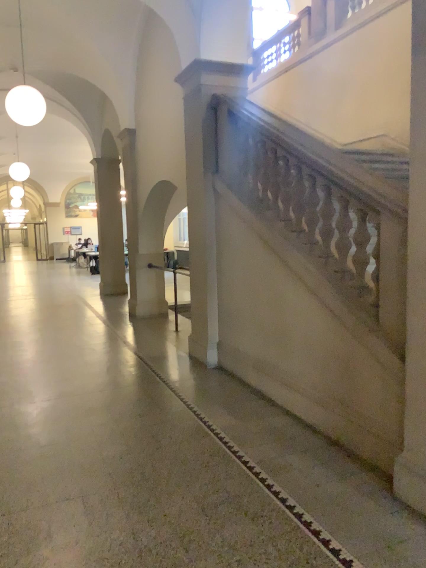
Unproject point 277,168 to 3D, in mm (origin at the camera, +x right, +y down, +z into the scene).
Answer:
(573, -958, 4129)

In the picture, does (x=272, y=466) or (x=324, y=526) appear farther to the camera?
(x=272, y=466)

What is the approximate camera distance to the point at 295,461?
3.09 meters

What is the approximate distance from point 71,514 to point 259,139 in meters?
3.38

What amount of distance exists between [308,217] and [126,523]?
251 cm

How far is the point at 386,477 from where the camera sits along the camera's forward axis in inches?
111

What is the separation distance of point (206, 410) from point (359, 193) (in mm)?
2188

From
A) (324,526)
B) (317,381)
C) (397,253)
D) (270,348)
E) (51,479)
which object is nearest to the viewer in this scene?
(324,526)

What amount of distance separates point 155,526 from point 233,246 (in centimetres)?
291

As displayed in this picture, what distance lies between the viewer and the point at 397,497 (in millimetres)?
2592

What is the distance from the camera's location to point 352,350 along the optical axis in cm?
314

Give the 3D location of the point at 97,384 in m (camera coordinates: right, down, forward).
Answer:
(-1.16, 1.07, 4.76)

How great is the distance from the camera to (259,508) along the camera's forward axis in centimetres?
260

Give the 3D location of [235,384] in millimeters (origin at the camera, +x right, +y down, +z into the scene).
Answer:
(234, 1075, 4766)

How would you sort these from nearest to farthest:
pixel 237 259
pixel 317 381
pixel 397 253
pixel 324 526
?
1. pixel 324 526
2. pixel 397 253
3. pixel 317 381
4. pixel 237 259

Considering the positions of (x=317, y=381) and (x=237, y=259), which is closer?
(x=317, y=381)

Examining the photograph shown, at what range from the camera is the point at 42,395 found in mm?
4477

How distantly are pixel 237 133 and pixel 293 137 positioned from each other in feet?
3.47

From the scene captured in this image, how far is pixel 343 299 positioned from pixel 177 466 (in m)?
1.58

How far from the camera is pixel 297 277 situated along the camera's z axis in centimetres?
370

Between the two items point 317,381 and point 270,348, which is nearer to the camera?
point 317,381

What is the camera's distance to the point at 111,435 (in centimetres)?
358

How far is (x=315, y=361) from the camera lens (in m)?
3.56
